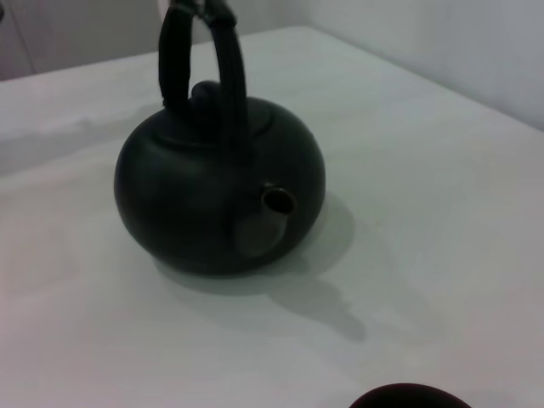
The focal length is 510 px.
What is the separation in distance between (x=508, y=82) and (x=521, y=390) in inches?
12.07

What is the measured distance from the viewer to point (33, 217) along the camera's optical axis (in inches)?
15.33

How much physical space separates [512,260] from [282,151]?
153 mm

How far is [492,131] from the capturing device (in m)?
0.447

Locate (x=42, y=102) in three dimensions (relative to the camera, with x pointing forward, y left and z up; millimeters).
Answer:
(577, 261, 114)

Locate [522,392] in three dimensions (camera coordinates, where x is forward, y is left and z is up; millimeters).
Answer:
(238, -112, -86)

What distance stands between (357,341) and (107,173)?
268mm

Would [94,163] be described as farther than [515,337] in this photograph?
Yes

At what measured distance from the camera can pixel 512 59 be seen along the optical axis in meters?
0.446

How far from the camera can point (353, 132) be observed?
1.533 ft

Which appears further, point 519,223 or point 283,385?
point 519,223

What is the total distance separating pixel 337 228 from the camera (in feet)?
1.151

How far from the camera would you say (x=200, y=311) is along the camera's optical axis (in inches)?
11.65

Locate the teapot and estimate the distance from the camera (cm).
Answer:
[195, 212], 27.2 cm

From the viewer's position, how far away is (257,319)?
0.288 metres

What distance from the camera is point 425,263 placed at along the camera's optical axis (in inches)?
12.38

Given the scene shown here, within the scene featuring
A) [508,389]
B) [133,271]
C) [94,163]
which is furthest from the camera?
[94,163]

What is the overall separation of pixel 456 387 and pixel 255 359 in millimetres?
97
